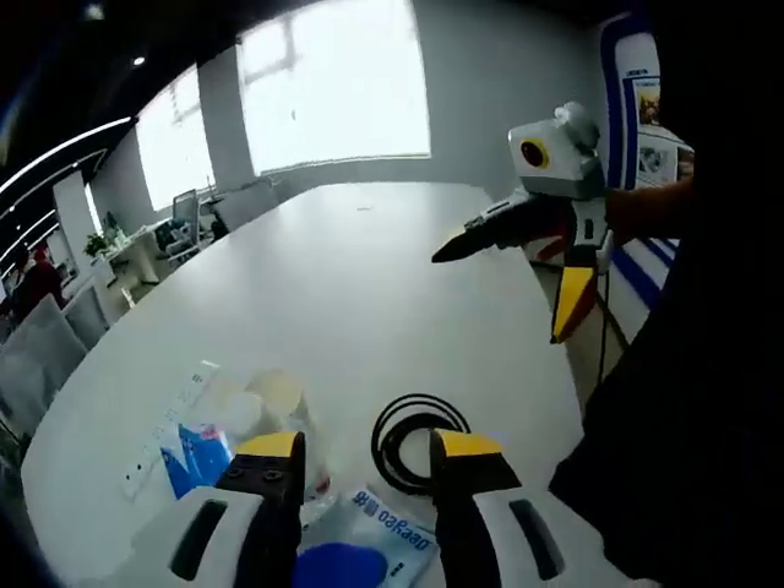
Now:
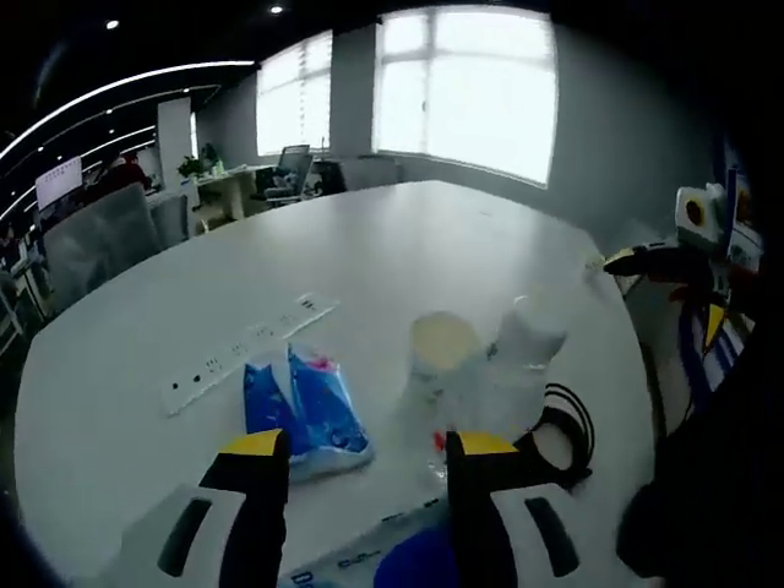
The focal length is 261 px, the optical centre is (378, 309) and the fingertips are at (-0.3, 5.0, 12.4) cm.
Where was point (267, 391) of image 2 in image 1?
[177, 466]
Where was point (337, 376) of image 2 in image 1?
[222, 441]
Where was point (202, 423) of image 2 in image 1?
[152, 499]
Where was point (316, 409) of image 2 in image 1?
[210, 473]
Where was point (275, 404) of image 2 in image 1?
[187, 476]
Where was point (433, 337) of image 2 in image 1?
[276, 388]
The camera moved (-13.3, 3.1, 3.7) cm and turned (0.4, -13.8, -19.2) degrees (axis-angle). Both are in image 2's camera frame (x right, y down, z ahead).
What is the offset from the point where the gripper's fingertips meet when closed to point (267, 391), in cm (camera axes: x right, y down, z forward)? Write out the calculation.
Match in image 1: (177, 466)
Lens distortion: too large to triangulate
Depth by eye ≈ 23.8 cm
Right of the camera ≈ -11.3 cm
Down from the camera ≈ 8.3 cm
Offset = (right, down, depth) - fingertips = (-11.3, 8.3, 23.8) - (-0.3, 5.0, 12.4) = (-11.0, 3.3, 11.4) cm
Between the fingers? no
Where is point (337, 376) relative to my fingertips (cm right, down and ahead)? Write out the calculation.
Match in image 1: (222, 441)
Lens distortion: too large to triangulate
Depth by eye ≈ 25.9 cm
Right of the camera ≈ -4.3 cm
Down from the camera ≈ 6.9 cm
Offset = (right, down, depth) - fingertips = (-4.3, 6.9, 25.9) - (-0.3, 5.0, 12.4) = (-4.0, 1.9, 13.5) cm
Between the fingers? no
